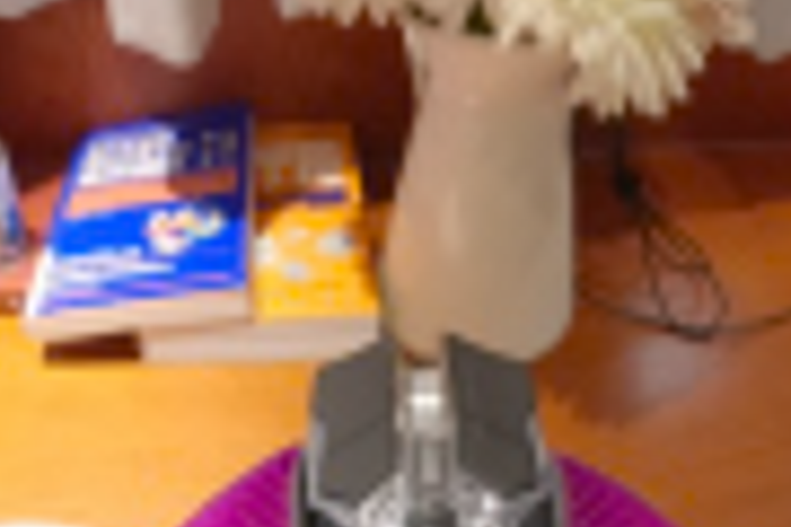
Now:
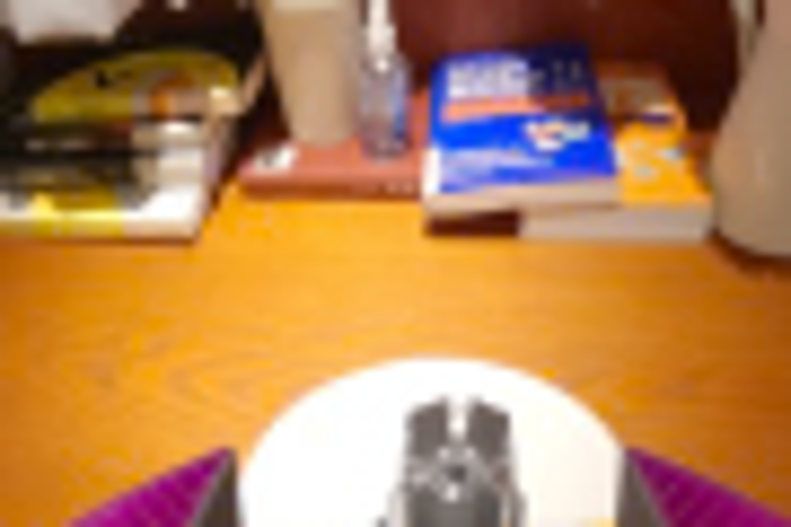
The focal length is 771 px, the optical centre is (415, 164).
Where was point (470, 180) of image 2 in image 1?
[76, 295]
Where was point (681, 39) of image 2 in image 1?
[371, 88]
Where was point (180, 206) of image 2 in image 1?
out of view
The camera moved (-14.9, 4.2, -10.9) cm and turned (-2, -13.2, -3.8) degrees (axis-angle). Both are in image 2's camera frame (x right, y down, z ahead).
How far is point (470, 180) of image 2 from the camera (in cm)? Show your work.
Match in image 1: (76, 295)
Lens distortion: too large to triangulate
Depth ≈ 57.8 cm
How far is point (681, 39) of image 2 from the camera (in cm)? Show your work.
Match in image 1: (371, 88)
Lens distortion: too large to triangulate
Depth ≈ 71.8 cm
